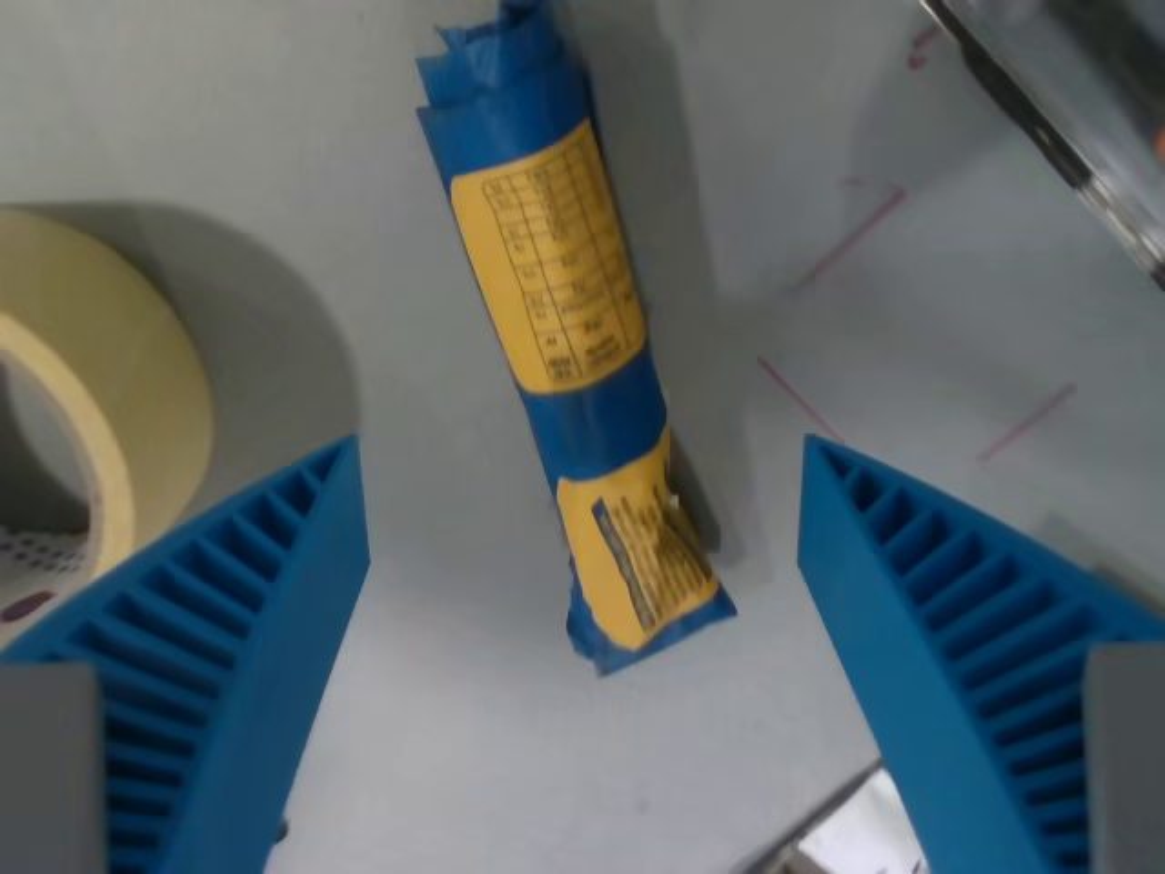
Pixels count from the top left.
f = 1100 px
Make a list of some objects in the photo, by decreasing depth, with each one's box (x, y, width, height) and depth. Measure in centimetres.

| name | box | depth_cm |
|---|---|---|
| white plastic packet | [797, 768, 133, 106] | 32.2 |
| masking tape roll | [0, 209, 213, 439] | 23.5 |
| blue and yellow wrapper | [419, 2, 316, 672] | 21.3 |

